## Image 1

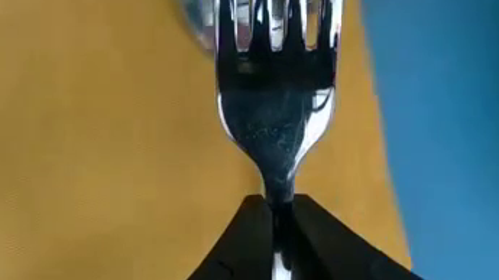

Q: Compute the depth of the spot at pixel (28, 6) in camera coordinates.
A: 112 millimetres
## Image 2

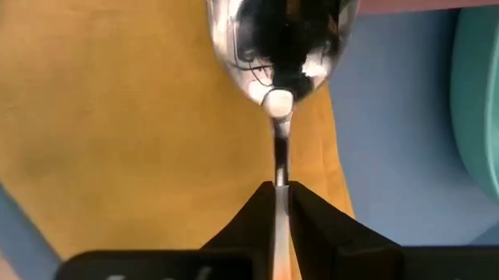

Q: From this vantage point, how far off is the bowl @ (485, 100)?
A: 122 millimetres
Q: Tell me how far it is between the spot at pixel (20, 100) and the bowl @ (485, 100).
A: 189 millimetres
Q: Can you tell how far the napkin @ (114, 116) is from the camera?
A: 98 millimetres
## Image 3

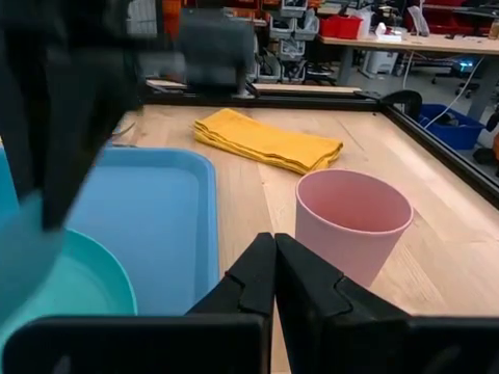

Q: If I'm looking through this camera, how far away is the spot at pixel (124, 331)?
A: 34 millimetres
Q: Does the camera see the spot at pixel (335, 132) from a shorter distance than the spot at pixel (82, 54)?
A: no
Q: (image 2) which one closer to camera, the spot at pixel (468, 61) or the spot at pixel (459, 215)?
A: the spot at pixel (468, 61)
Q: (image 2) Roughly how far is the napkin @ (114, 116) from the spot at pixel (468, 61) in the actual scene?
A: 164 millimetres
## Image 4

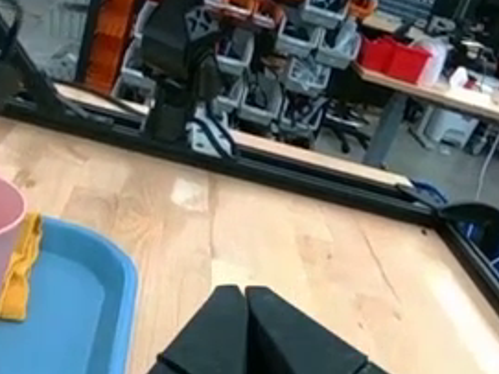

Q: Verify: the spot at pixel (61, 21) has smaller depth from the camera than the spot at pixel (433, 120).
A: yes
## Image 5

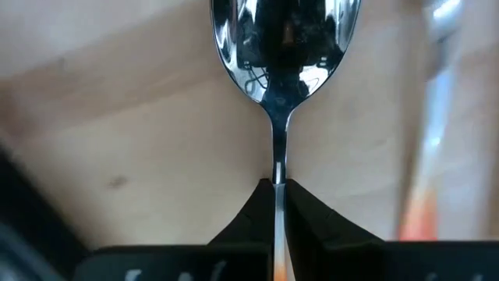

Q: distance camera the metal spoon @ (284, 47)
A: 87 millimetres
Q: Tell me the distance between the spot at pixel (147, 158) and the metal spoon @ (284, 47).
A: 78 millimetres
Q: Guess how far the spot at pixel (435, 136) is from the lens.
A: 109 millimetres
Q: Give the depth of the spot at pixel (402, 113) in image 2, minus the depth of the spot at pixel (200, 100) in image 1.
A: 20 millimetres
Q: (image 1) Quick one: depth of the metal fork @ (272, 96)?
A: 101 millimetres
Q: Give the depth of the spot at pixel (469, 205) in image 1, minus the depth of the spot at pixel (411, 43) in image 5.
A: 103 millimetres
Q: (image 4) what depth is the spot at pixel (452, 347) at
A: 536 millimetres
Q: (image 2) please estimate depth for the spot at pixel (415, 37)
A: 139 millimetres
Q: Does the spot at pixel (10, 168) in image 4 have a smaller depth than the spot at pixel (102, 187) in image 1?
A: no
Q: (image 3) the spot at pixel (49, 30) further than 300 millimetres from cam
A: no
